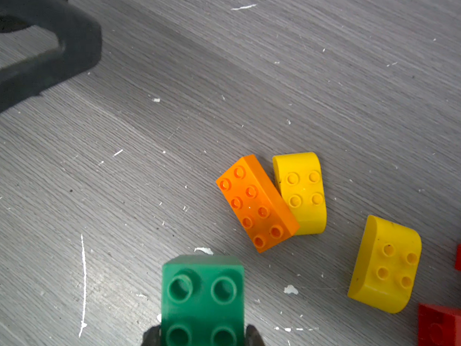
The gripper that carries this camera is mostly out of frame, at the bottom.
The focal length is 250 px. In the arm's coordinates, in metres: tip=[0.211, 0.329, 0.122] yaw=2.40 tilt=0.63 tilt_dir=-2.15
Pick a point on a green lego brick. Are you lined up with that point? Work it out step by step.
Green lego brick: pixel (201, 304)
Going straight down, the gripper lands at: (206, 338)
Error right in the image ≈ -0.002 m
Error up in the image ≈ 0.014 m
Image right, in the arm's axes = (cos(yaw), sin(yaw)) = (cos(2.40), sin(2.40)) = (-0.737, 0.675)
Image up, in the arm's axes = (-sin(yaw), cos(yaw)) = (-0.675, -0.737)
Move = error right × image right + error up × image up = -0.002 × (-0.737, 0.675) + 0.014 × (-0.675, -0.737) = (-0.008, -0.012) m
Target = tip + move = (0.211, 0.329) + (-0.008, -0.012) = (0.203, 0.317) m
Distance to move = √((-0.008)² + (-0.012)²) = 0.014 m
Lined up (within 0.02 m)? 0.014 < 0.02, so yes
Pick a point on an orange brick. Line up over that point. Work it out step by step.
Orange brick: pixel (266, 218)
Going straight down, the gripper lands at: (206, 338)
Error right in the image ≈ 0.033 m
Error up in the image ≈ 0.050 m
Image right, in the arm's axes = (cos(yaw), sin(yaw)) = (cos(2.40), sin(2.40)) = (-0.737, 0.675)
Image up, in the arm's axes = (-sin(yaw), cos(yaw)) = (-0.675, -0.737)
Move = error right × image right + error up × image up = 0.033 × (-0.737, 0.675) + 0.050 × (-0.675, -0.737) = (-0.058, -0.015) m
Target = tip + move = (0.211, 0.329) + (-0.058, -0.015) = (0.153, 0.314) m
Distance to move = √((-0.058)² + (-0.015)²) = 0.060 m
Lined up already (within 0.02 m)? 0.060 ≥ 0.02, so no
